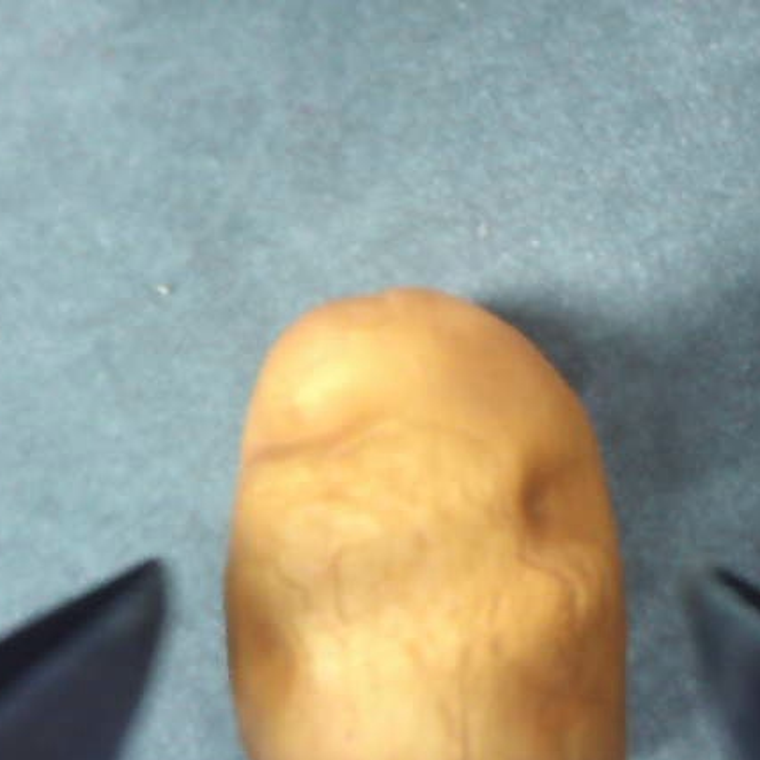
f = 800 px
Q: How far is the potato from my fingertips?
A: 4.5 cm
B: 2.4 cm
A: A
